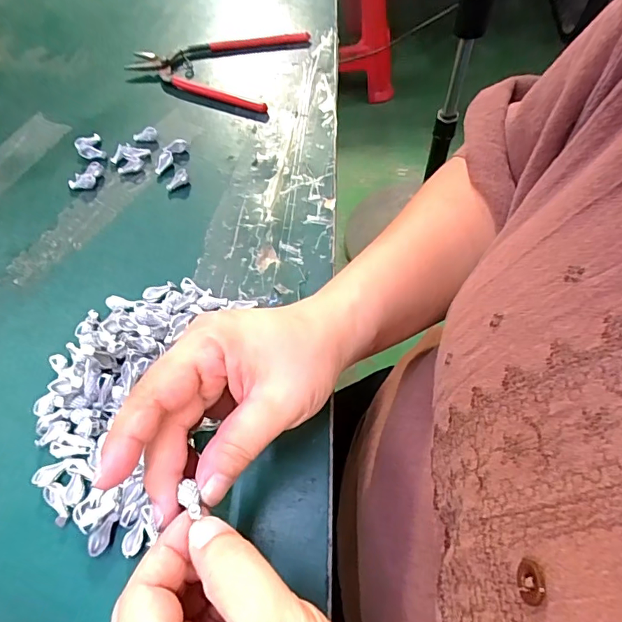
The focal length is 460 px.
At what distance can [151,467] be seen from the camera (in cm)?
20.0

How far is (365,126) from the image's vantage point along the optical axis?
1.440 metres

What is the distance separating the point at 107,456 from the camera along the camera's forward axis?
0.183 m

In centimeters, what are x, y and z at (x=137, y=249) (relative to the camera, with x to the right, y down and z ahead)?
(-12.9, -4.6, 34.4)

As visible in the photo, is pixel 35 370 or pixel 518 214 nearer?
pixel 518 214

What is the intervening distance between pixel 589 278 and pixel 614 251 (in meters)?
0.011

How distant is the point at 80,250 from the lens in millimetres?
347

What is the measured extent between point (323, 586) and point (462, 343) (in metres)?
0.141

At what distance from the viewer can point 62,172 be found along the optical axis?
1.260 feet

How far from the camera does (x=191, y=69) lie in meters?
0.433

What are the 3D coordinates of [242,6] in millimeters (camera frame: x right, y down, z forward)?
(-72, -318, 485)

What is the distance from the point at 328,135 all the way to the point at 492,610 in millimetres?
341

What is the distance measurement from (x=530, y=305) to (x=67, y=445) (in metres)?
0.257

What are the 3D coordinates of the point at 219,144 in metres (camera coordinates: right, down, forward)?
(-0.076, -0.140, 0.389)

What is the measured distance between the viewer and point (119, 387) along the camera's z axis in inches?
10.91

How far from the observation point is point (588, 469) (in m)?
0.144

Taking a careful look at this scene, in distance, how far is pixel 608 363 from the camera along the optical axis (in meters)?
0.149

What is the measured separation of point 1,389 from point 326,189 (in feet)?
0.864

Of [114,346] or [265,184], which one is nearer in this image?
[114,346]

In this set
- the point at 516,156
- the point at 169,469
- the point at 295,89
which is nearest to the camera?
the point at 169,469

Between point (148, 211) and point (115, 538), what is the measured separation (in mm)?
230

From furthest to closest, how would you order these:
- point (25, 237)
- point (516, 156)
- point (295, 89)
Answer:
point (295, 89) > point (25, 237) > point (516, 156)
